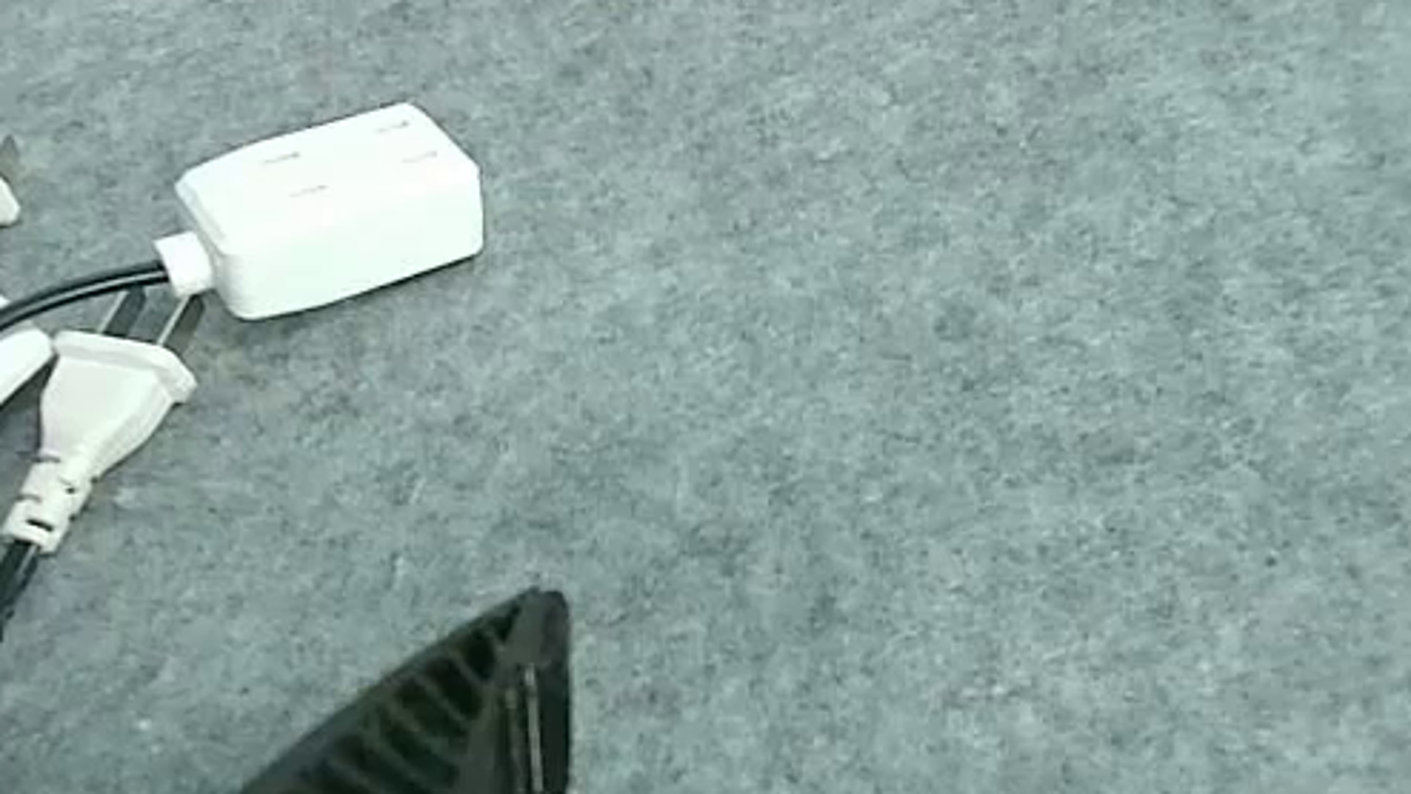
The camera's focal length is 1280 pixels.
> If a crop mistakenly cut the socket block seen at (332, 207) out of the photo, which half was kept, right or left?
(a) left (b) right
b
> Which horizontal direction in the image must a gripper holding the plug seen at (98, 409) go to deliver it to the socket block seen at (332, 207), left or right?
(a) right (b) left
a
